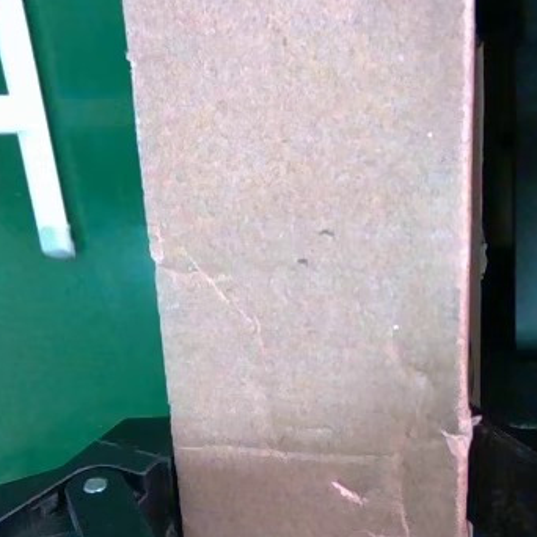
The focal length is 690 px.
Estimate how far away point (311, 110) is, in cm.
11.3
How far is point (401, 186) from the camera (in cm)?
11.3
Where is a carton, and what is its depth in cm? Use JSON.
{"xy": [313, 222], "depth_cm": 11.7}
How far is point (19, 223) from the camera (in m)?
1.356
